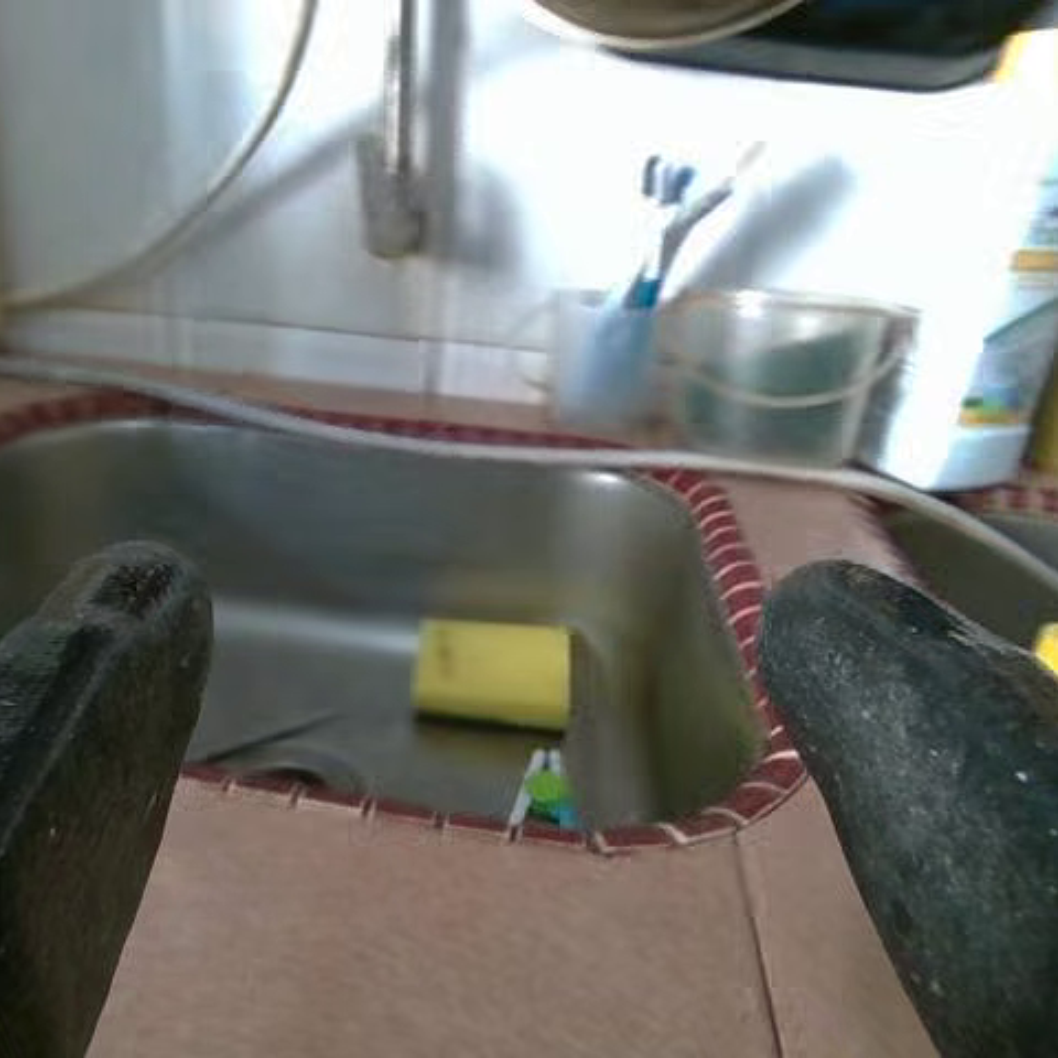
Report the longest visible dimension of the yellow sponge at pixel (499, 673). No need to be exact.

9cm

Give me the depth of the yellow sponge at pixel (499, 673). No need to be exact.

53cm

